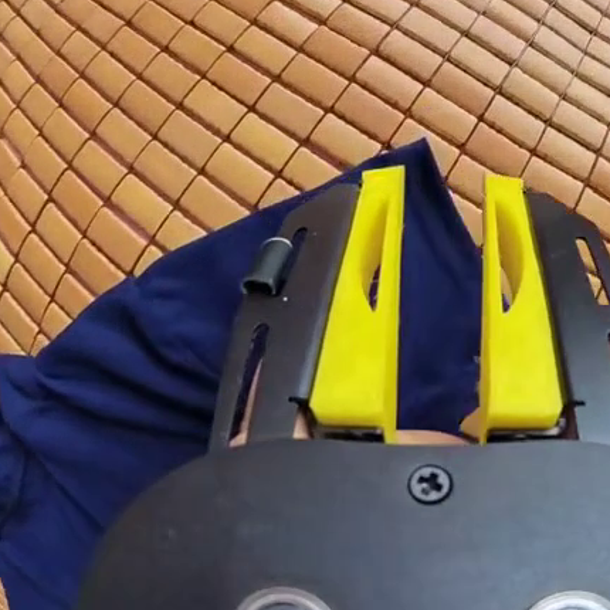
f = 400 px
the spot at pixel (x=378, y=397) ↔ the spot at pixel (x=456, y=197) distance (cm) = 18.4
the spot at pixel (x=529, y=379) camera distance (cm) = 6.5
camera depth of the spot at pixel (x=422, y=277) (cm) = 21.9
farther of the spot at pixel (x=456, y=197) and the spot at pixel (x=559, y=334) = spot at pixel (x=456, y=197)
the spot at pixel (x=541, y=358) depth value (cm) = 6.6
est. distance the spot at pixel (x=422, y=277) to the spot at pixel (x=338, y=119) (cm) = 10.8
